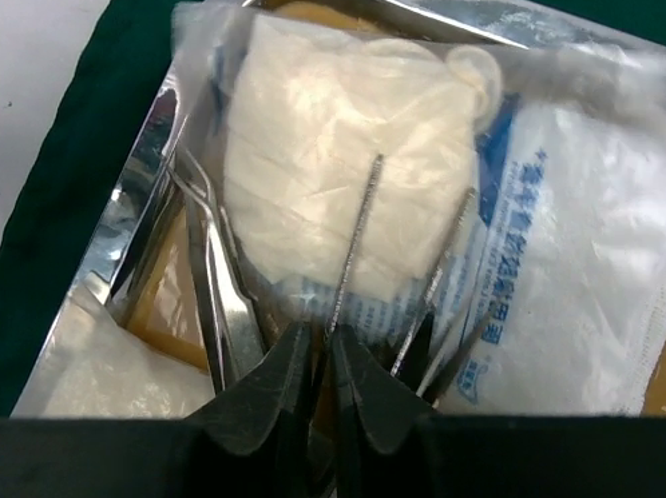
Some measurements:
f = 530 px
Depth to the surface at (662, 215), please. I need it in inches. 5.0 inches
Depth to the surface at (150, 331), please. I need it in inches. 6.4 inches
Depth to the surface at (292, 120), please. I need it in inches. 5.4 inches
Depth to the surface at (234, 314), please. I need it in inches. 5.7 inches
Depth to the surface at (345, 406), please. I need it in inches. 3.4 inches
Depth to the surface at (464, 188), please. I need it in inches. 5.1 inches
